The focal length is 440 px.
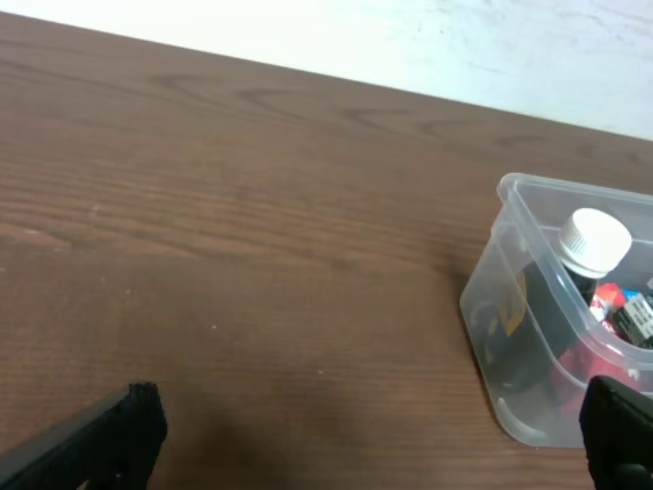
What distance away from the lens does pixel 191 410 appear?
0.217m

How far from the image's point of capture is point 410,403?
0.788ft

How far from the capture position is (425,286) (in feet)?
1.025

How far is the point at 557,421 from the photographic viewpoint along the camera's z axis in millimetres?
209

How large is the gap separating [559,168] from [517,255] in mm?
346

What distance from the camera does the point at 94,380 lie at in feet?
0.722

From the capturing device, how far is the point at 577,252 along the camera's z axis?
19.8cm

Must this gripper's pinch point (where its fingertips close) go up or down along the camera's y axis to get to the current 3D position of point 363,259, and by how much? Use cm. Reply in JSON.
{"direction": "up", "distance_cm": 2.4}

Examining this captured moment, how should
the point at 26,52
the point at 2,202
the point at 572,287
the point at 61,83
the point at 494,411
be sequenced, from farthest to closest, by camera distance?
the point at 26,52, the point at 61,83, the point at 2,202, the point at 494,411, the point at 572,287

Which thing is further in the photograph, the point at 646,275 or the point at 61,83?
the point at 61,83

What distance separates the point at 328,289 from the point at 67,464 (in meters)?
0.227

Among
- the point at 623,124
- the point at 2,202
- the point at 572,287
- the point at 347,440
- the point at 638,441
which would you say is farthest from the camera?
the point at 623,124

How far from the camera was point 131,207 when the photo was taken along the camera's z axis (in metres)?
0.315

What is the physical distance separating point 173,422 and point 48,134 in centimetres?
26.6

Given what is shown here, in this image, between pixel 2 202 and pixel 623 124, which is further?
pixel 623 124

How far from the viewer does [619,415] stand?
0.072m

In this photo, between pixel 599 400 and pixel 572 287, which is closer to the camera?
pixel 599 400

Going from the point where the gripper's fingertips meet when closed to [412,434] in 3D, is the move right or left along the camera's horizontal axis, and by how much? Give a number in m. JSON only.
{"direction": "right", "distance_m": 0.038}

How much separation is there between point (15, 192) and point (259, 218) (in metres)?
0.157

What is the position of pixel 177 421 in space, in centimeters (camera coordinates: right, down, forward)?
(-6.9, 8.3, 21.2)

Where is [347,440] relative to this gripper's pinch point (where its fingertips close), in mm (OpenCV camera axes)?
(4, 63, 124)

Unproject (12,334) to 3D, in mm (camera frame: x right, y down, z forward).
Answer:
(-155, 44, 230)

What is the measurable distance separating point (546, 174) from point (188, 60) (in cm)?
42.9

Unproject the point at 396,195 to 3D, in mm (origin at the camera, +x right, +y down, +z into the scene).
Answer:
(64, -45, 395)

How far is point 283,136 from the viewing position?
430mm

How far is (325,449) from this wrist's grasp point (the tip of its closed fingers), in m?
0.136

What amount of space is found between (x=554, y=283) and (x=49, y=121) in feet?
1.275
